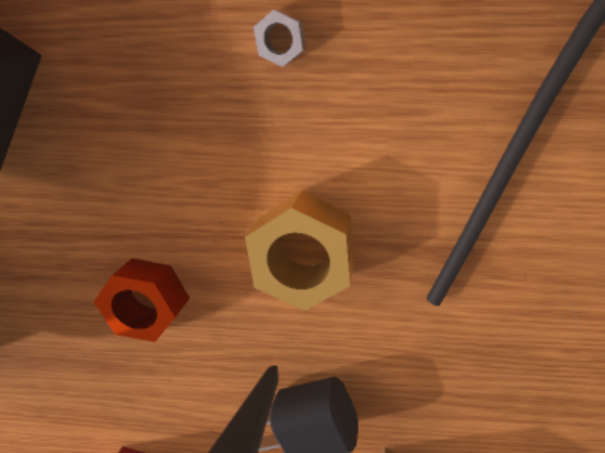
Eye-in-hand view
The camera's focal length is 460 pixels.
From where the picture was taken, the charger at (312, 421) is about seven inches away.
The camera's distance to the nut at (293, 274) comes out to six inches.
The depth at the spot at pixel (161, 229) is seven inches.
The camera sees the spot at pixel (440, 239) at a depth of six inches.
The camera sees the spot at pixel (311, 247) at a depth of seven inches.
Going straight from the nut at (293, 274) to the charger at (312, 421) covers two inches.
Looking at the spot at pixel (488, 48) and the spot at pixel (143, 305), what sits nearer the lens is the spot at pixel (488, 48).
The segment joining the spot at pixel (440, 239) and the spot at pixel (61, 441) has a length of eight inches.
